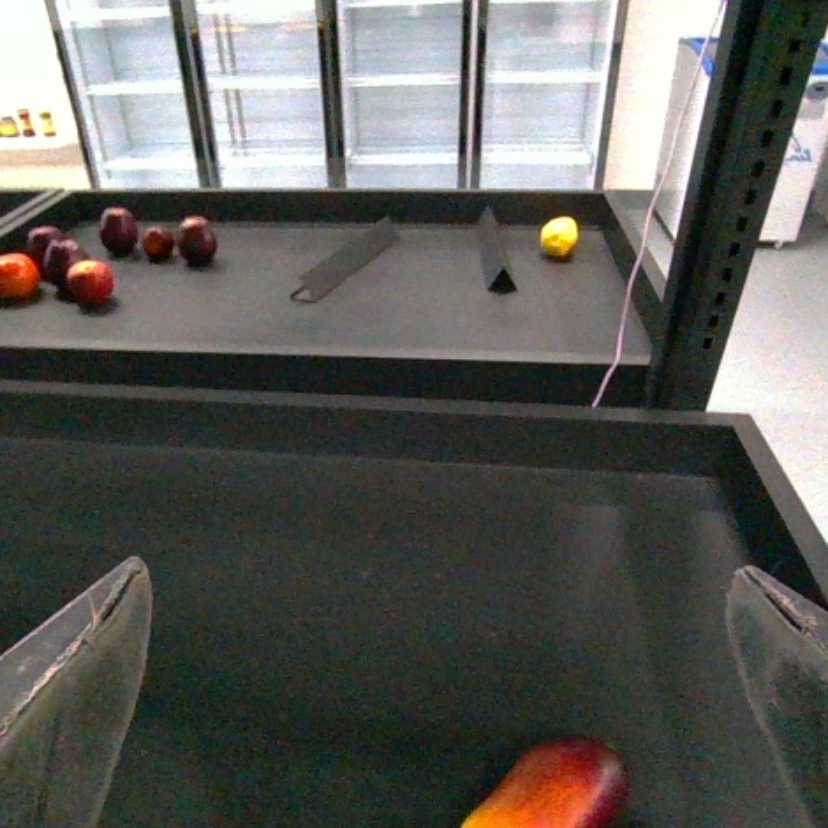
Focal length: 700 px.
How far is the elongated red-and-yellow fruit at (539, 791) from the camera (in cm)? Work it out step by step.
Real size ≈ 8.6 cm
Edge pixels: (492, 791), (628, 791)
Apparent size = 628 − 492 = 136 px
Distance = focal length × real size ÷ apparent size = 700 × 8.6 ÷ 136 = 44.3 cm
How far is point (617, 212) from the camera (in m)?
1.371
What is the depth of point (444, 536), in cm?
71.1
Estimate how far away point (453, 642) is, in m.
0.601
